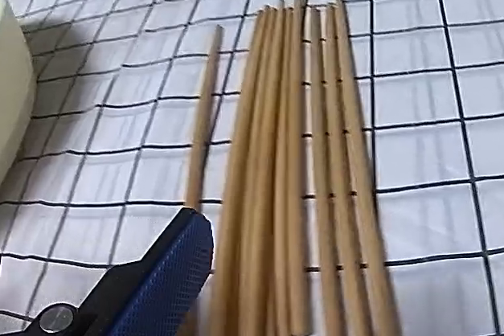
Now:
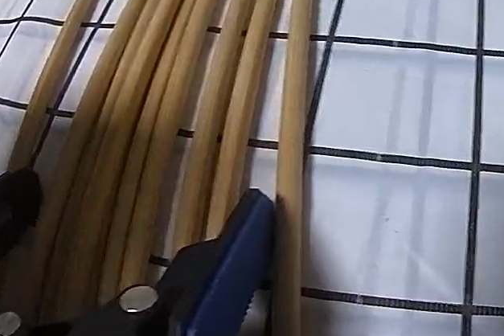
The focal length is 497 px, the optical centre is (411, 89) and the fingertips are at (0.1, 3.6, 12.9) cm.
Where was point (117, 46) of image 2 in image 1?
[248, 101]
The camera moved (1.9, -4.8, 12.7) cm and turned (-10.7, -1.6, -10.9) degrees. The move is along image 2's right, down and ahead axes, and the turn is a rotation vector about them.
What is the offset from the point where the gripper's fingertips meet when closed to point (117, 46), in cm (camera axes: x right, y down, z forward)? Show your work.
Same point in image 1: (248, 101)
Lens distortion: too large to triangulate
Depth ≈ 15.1 cm
Right of the camera ≈ -10.2 cm
Down from the camera ≈ -1.5 cm
From the fingertips = (right, down, depth) - fingertips = (-10.2, -1.5, 15.1) - (0.1, 3.6, 12.9) = (-10.3, -5.1, 2.2) cm
Would closing now pinch that exact spot? no
